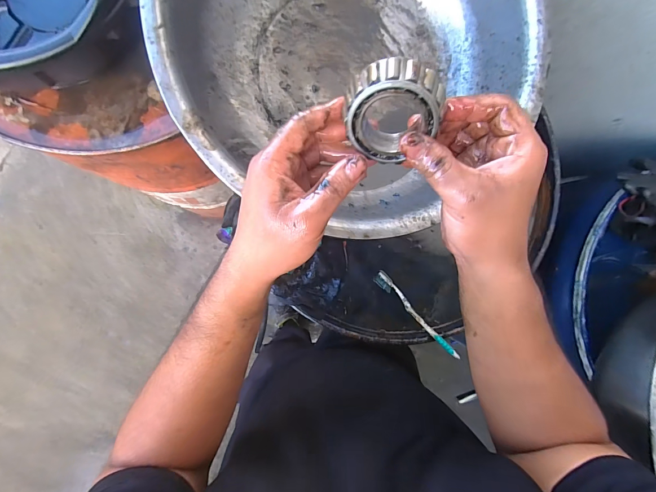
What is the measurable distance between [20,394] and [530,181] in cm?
177.9

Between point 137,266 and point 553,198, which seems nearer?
point 553,198

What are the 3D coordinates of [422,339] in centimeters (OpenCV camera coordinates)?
(15.4, 15.3, 51.6)

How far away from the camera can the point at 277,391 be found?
431mm

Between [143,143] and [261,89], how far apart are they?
20.5cm

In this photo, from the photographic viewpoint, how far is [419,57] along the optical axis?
1.809 ft

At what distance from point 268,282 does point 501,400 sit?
9.73 inches

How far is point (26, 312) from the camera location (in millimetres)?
1286

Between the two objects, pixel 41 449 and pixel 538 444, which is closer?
pixel 538 444

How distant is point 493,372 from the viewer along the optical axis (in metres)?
0.29

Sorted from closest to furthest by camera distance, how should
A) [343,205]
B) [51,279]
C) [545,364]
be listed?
[545,364]
[343,205]
[51,279]

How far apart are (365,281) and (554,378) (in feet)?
0.98

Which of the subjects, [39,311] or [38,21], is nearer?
[38,21]

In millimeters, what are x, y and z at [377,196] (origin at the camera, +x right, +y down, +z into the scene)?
(81, -82, 527)

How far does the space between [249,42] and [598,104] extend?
27.84 inches

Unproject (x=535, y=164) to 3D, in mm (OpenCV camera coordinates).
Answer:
(143, -56, 219)

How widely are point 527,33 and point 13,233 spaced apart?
1.79m

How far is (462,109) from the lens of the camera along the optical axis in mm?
221

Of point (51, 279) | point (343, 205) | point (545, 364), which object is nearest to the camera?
point (545, 364)

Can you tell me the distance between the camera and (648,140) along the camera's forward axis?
0.68 metres

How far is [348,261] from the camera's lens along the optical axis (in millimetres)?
535

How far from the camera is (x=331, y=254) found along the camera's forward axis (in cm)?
52.9

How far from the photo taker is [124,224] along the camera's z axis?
1331 millimetres
